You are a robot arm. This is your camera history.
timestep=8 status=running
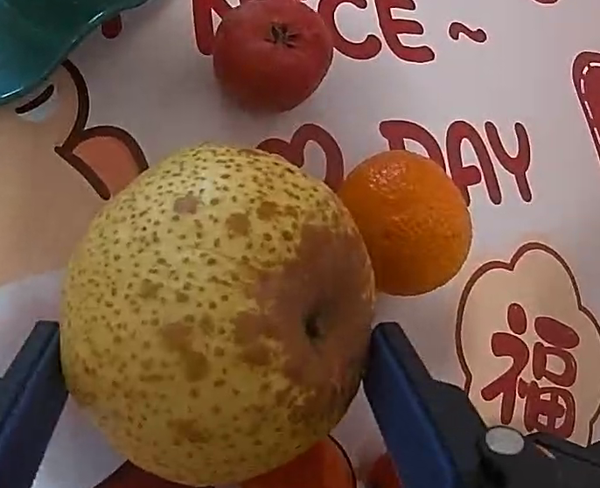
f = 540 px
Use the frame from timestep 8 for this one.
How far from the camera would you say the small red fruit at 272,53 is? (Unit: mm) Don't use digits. One hundred thirty-nine millimetres
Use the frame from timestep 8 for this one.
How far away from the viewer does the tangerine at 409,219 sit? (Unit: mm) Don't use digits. One hundred thirty-three millimetres
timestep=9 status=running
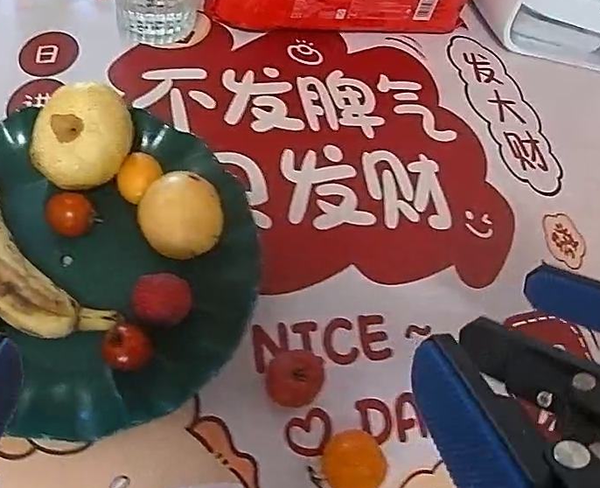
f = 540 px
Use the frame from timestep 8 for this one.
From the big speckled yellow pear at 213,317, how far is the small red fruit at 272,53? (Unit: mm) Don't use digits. Eighty-three millimetres
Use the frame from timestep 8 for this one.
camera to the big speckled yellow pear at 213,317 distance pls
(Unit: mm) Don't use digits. Eighty-six millimetres
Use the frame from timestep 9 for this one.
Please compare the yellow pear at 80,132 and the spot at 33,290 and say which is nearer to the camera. The spot at 33,290
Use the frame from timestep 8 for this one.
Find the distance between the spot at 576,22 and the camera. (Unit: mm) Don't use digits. Two hundred forty-two millimetres
